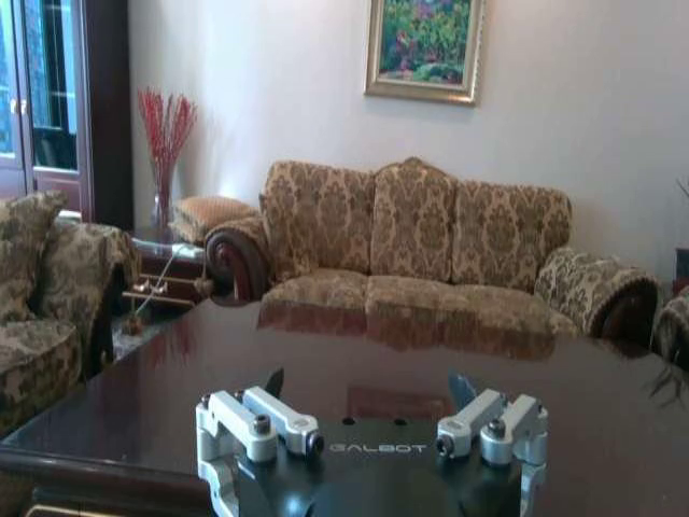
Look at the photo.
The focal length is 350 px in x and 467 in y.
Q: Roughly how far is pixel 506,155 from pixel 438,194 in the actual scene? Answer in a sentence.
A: The segment joining pixel 506,155 and pixel 438,194 has a length of 0.64 m.
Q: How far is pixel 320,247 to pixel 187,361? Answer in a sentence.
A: The distance of pixel 320,247 from pixel 187,361 is about 1.47 m.
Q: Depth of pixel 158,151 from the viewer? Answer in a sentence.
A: Pixel 158,151 sits 2.52 m from the camera.
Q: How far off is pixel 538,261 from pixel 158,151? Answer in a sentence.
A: Taking depth into account, pixel 158,151 and pixel 538,261 are 2.68 m apart.
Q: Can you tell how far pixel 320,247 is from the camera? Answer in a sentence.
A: Relative to the camera, pixel 320,247 sits at a depth of 2.35 m.
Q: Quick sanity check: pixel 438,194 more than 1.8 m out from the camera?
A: yes
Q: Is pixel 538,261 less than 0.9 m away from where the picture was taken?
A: no
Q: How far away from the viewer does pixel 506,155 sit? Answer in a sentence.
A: Pixel 506,155 is at a depth of 2.56 m.
